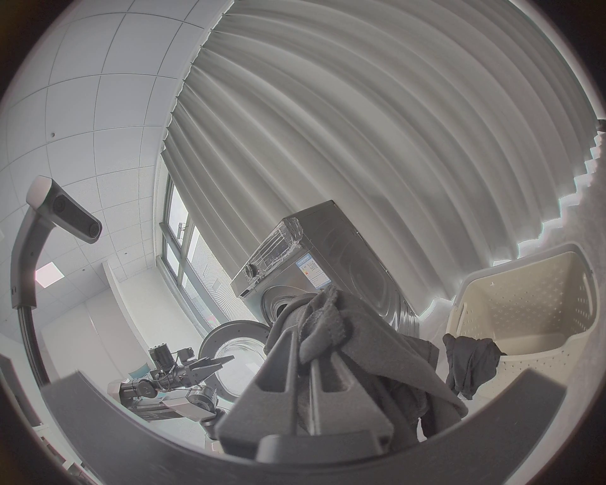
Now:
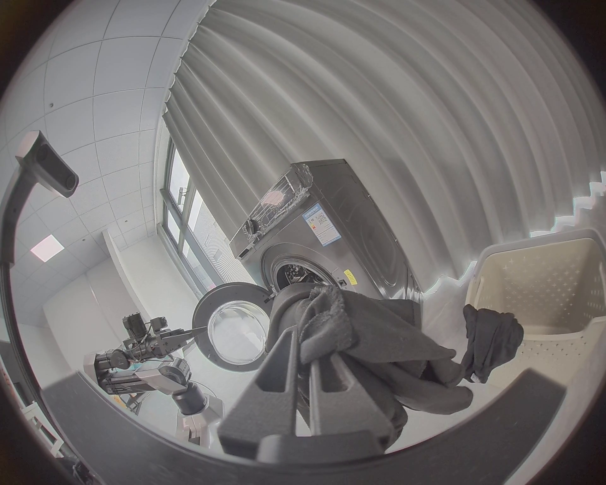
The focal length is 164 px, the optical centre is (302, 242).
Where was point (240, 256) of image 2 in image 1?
[242, 295]
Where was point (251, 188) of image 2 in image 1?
[248, 228]
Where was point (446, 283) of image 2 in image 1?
[440, 304]
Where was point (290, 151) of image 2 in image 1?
[283, 193]
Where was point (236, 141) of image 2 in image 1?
[232, 182]
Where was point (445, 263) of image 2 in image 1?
[436, 286]
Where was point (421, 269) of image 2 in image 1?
[414, 294]
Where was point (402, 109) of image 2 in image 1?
[383, 148]
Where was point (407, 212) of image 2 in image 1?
[395, 243]
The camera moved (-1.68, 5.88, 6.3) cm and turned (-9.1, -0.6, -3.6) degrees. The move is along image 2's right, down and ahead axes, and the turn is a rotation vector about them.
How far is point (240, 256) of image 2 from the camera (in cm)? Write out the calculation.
Match in image 1: (242, 295)
Lens distortion: small
Corrected for the turn = (242, 295) rotated by (9.1, 0.6, 3.6) degrees = (244, 264)
Shift in y = 264 - 256 = 8 px, too small to triangulate
Depth ≈ 76.5 cm
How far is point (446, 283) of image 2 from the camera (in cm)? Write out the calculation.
Match in image 1: (440, 304)
Lens distortion: too large to triangulate
Depth ≈ 69.2 cm
